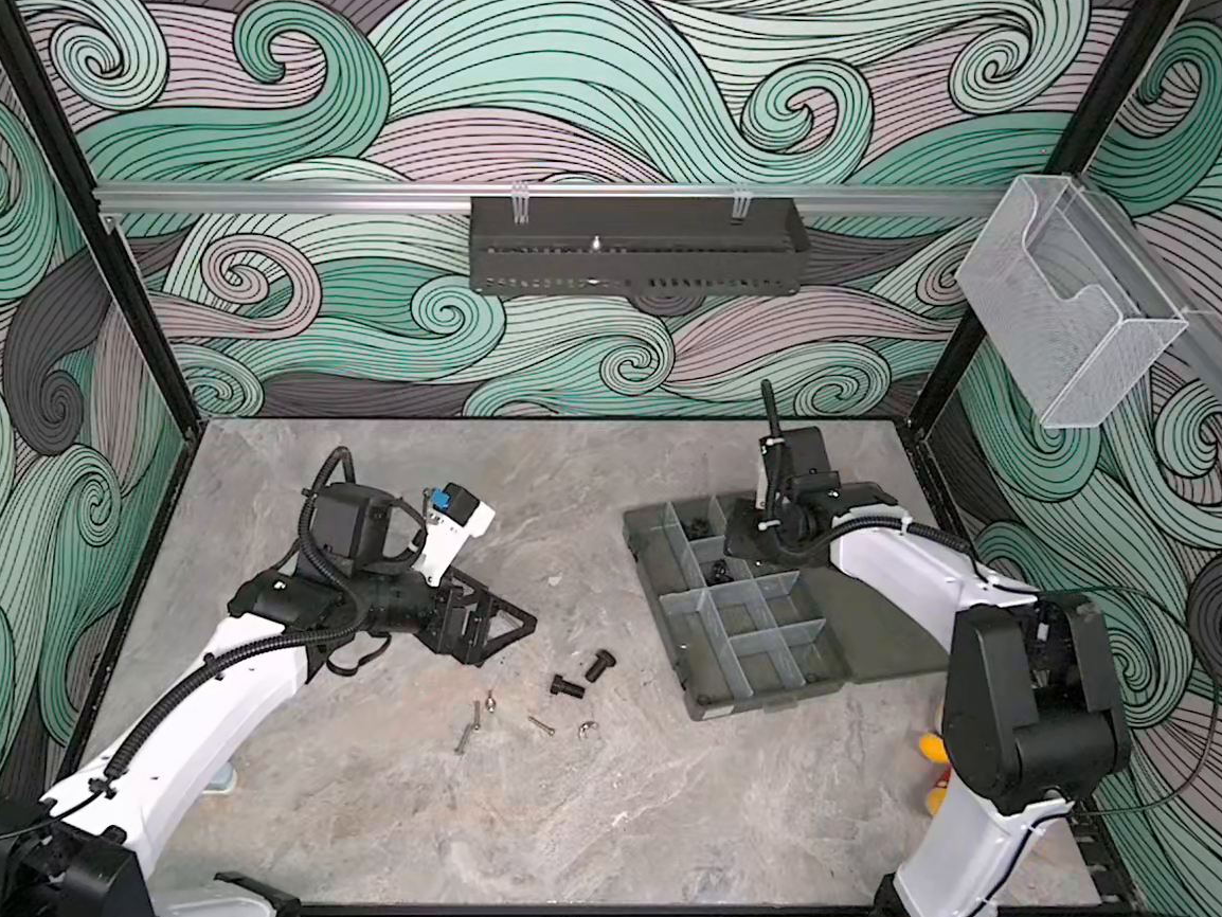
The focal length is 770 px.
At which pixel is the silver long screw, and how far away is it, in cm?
(478, 705), 93.2 cm
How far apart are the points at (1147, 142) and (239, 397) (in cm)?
123.1
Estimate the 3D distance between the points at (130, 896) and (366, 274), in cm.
83.7
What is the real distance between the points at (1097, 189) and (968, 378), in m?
0.32
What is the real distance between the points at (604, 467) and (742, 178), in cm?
44.5
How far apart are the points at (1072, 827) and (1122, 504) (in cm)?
36.4
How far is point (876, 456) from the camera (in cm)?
119.9
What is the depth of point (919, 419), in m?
1.25
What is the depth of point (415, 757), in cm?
89.3
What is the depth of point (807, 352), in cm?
119.7
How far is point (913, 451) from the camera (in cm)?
124.4
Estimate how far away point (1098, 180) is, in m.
0.90
